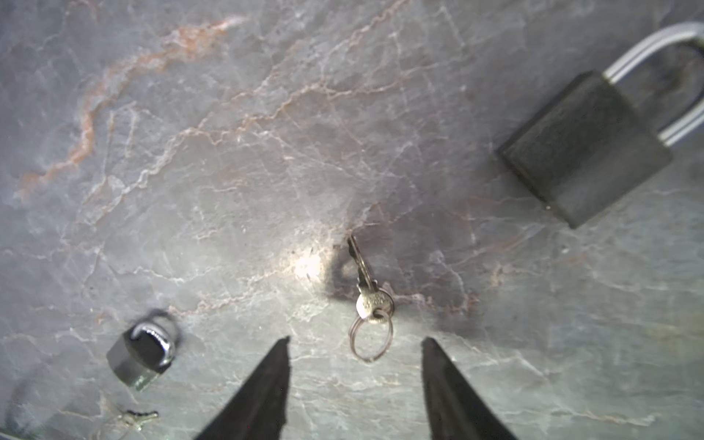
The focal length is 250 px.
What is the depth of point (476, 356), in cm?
10.6
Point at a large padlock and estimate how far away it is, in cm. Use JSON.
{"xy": [583, 149], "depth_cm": 6.8}
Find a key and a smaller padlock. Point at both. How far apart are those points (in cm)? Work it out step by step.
Key: at (365, 281), depth ≈ 10.8 cm
Smaller padlock: at (143, 356), depth ≈ 14.4 cm
Gap across the image ≈ 13.8 cm
Depth gap = 14.4 - 10.8 = 3.6 cm
Straight-line distance = √(gap across the image² + depth gap²) = √(13.8² + 3.6²) = 14.3 cm
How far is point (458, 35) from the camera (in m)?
0.077
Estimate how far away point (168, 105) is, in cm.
10.7
